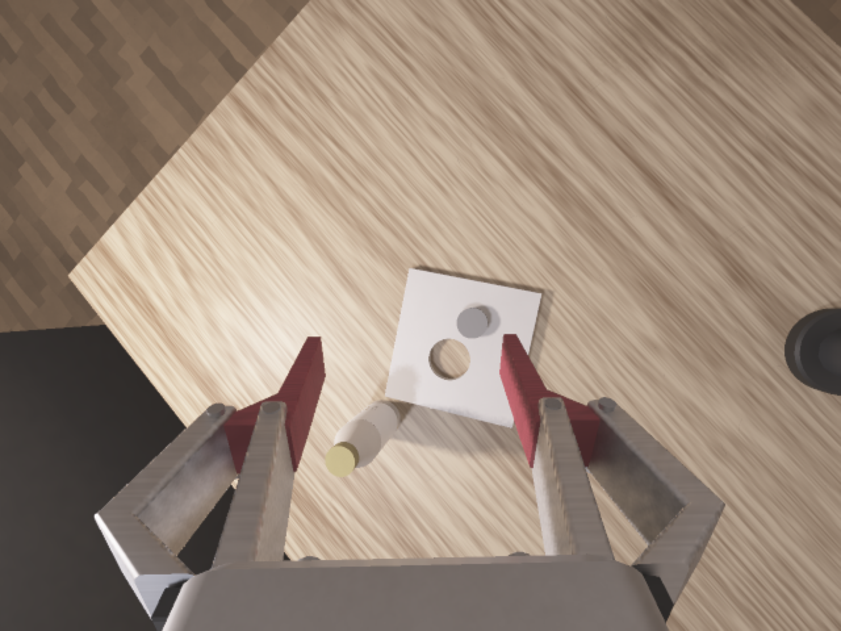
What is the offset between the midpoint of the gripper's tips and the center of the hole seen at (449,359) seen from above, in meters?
0.063
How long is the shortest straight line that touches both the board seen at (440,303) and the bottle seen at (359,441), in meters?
0.008
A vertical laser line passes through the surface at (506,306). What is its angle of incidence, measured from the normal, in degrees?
0
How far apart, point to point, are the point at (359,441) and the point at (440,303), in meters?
0.188
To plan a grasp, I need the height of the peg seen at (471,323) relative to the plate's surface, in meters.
0.012
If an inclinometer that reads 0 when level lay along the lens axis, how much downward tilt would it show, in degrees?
79
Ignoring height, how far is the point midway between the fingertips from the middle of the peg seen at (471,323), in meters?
0.011
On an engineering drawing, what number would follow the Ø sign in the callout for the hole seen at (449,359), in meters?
0.051
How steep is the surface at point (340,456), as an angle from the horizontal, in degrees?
0
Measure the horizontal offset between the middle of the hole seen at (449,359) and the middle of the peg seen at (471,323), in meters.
0.053
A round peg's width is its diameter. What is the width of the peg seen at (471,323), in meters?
0.036
